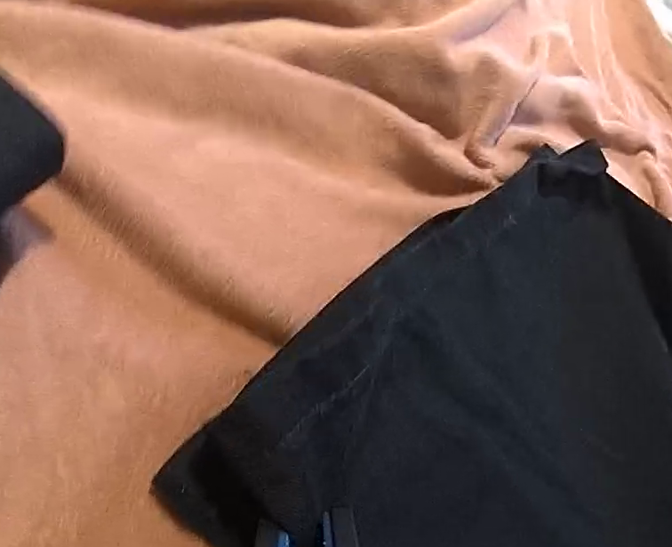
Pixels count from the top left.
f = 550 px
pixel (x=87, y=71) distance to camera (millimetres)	184
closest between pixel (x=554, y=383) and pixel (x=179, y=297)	pixel (x=179, y=297)
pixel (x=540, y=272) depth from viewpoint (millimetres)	208
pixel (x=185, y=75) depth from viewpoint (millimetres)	196
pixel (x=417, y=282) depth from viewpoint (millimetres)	173
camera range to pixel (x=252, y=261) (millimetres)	160
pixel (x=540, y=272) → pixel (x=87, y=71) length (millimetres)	190
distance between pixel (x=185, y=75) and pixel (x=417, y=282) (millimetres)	117
